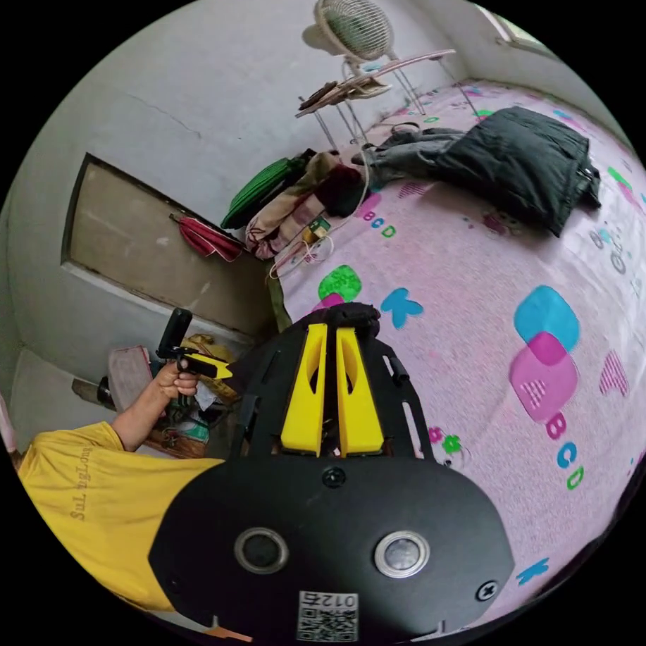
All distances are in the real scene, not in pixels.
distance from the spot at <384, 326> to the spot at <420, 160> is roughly 64.8 centimetres
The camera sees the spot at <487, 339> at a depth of 33.5 centimetres.
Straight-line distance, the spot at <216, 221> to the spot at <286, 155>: 78.3 centimetres.
